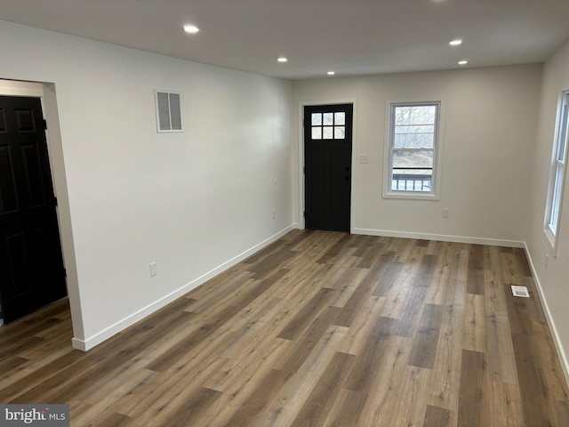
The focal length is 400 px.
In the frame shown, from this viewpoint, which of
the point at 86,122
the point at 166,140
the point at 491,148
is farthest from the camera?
the point at 491,148

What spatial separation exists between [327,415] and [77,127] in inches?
104

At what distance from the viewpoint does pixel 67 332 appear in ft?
11.5

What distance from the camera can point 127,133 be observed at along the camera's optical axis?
3.42m

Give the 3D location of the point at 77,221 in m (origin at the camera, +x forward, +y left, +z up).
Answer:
(3.03, 1.57, -0.06)

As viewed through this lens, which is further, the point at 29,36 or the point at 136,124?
the point at 136,124

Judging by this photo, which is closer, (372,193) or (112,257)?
(112,257)

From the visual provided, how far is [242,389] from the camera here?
268cm

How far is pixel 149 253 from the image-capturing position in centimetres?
376

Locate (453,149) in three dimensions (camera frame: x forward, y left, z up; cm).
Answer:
(565, -240, 90)

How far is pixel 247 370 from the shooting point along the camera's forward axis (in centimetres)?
289

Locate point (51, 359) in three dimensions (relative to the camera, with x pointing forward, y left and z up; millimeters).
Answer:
(3064, 1793, -1124)

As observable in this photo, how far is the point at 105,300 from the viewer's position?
10.9 ft

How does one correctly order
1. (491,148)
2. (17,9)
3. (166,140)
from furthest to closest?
(491,148)
(166,140)
(17,9)

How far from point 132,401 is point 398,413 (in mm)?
1679

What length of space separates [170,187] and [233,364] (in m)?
1.84

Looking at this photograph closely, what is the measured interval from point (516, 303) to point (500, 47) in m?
2.47

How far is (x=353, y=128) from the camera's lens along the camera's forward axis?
618 centimetres

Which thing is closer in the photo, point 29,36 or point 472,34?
point 29,36

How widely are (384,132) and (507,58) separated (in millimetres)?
1875

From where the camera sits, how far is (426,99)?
5668mm

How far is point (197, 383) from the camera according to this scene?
274 centimetres

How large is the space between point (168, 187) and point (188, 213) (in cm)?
41
